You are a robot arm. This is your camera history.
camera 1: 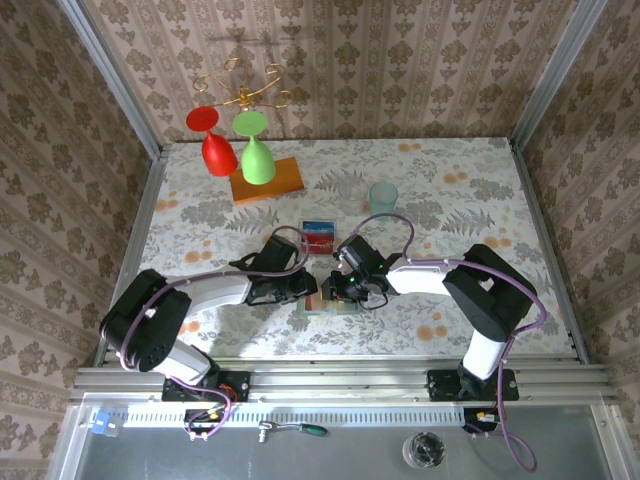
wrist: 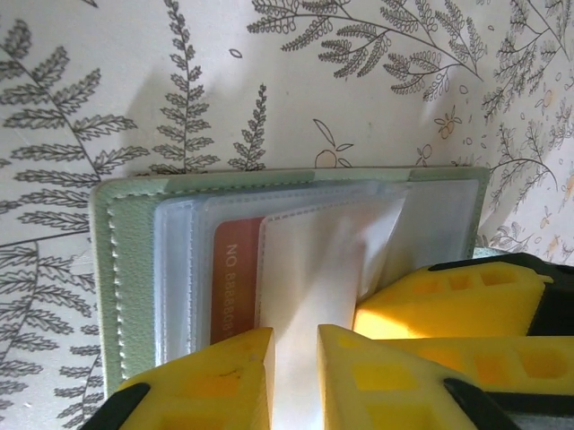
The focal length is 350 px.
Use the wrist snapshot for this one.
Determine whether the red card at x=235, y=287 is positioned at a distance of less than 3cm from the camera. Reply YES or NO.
NO
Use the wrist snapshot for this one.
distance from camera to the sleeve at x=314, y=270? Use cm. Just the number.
10.2
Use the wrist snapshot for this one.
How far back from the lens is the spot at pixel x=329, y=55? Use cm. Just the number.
9.7
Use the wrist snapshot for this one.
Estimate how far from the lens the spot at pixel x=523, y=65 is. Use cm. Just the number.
16.3
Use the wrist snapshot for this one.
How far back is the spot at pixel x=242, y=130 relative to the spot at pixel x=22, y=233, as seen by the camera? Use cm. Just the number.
2.1
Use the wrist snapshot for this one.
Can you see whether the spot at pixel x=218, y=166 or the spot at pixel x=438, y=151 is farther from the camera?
spot at pixel x=438, y=151
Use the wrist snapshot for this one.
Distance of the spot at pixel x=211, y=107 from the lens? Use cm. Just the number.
8.1
